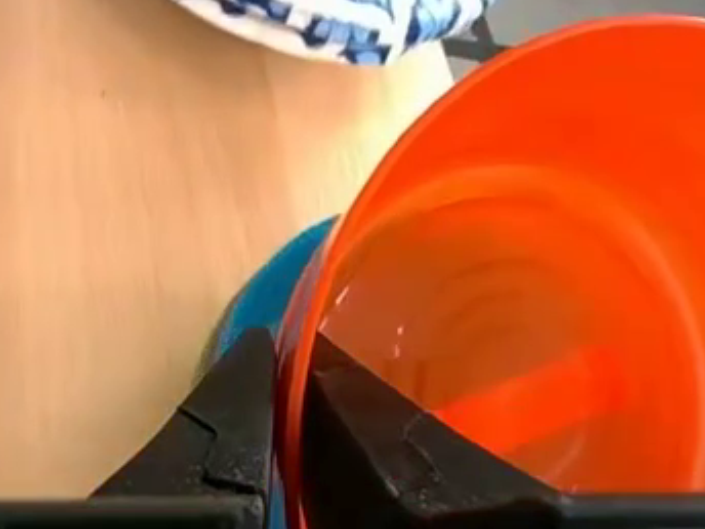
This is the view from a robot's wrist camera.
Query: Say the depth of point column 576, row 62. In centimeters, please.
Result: 12.7
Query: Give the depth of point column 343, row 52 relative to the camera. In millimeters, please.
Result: 214
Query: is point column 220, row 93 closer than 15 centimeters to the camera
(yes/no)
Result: No.
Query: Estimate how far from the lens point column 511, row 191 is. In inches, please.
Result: 6.2
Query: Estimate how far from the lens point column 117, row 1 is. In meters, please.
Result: 0.228
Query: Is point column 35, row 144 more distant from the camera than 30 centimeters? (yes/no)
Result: No.
